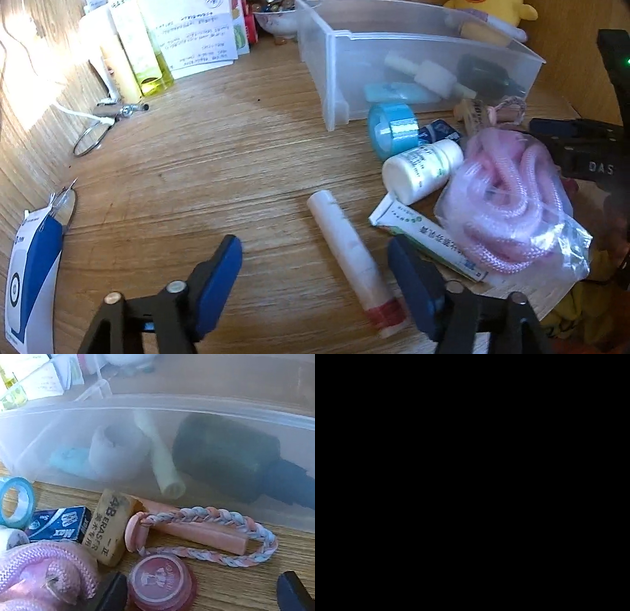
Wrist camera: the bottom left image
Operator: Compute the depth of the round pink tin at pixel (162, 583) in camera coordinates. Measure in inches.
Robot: 4.4 inches from the camera.
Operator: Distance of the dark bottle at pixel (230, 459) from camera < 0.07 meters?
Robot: No.
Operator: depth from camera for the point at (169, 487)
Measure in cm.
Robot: Depth: 14.9 centimeters.
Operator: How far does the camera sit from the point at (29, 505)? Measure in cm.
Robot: About 17.9 centimeters from the camera.
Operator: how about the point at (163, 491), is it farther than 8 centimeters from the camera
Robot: Yes.
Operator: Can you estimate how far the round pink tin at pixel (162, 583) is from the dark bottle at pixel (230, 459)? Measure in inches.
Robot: Around 2.5 inches, point to point.
